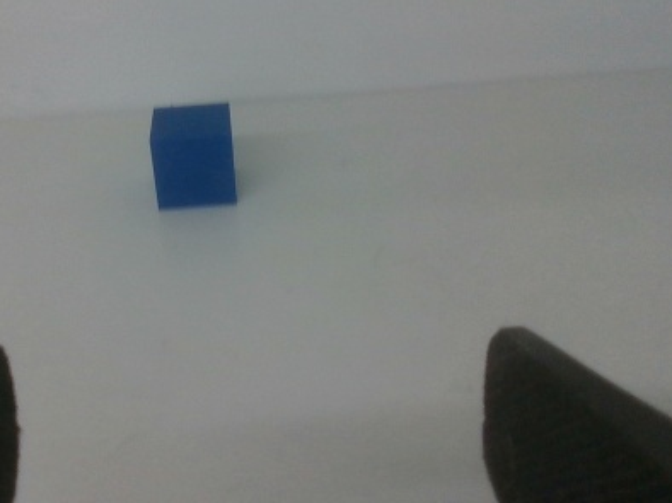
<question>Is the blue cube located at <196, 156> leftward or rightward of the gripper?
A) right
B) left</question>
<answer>B)</answer>
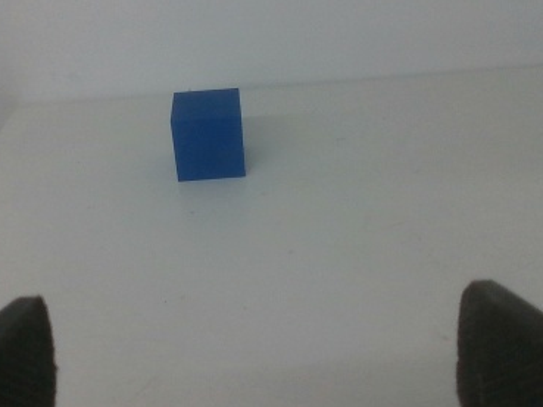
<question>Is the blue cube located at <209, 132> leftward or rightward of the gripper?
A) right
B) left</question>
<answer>B)</answer>
